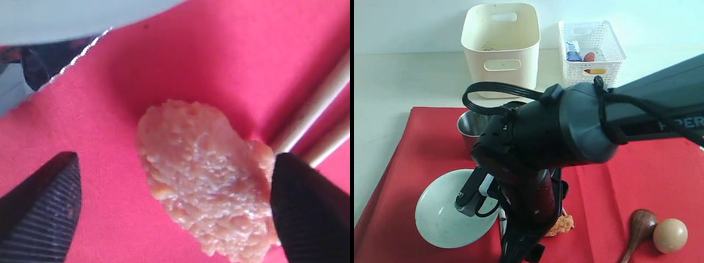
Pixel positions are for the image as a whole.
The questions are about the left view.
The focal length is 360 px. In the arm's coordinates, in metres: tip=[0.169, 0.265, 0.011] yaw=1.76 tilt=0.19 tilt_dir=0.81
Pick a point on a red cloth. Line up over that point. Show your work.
Red cloth: pixel (183, 56)
Spot straight below the gripper: (179, 180)
Gap right in the image ≈ 0.003 m
Gap up in the image ≈ 0.034 m
Image right, in the arm's axes = (cos(yaw), sin(yaw)) = (cos(1.76), sin(1.76)) = (-0.188, 0.982)
Image up, in the arm's axes = (-sin(yaw), cos(yaw)) = (-0.982, -0.188)
Move = gap right × image right + gap up × image up = 0.003 × (-0.188, 0.982) + 0.034 × (-0.982, -0.188) = (-0.034, -0.003) m
New position = tip + move = (0.169, 0.265) + (-0.034, -0.003) = (0.135, 0.262) m
Distance to move = √((-0.034)² + (-0.003)²) = 0.034 m
Already lined up (within 0.02 m)? 0.034 ≥ 0.02, so no
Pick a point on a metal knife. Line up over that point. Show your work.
Metal knife: pixel (1, 89)
Spot straight below the gripper: (179, 180)
Gap right in the image ≈ -0.056 m
Gap up in the image ≈ 0.026 m
Image right, in the arm's axes = (cos(yaw), sin(yaw)) = (cos(1.76), sin(1.76)) = (-0.188, 0.982)
Image up, in the arm's axes = (-sin(yaw), cos(yaw)) = (-0.982, -0.188)
Move = gap right × image right + gap up × image up = -0.056 × (-0.188, 0.982) + 0.026 × (-0.982, -0.188) = (-0.015, -0.060) m
New position = tip + move = (0.169, 0.265) + (-0.015, -0.060) = (0.154, 0.205) m
Distance to move = √((-0.015)² + (-0.060)²) = 0.062 m
Already lined up (within 0.02 m)? 0.062 ≥ 0.02, so no
